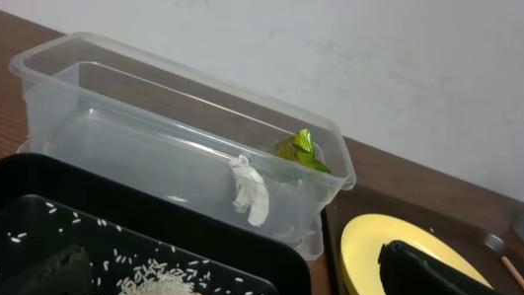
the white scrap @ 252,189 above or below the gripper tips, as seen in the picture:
above
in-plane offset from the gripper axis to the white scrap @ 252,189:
1.7cm to the right, 9.2cm down
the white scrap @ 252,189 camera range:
29.3cm
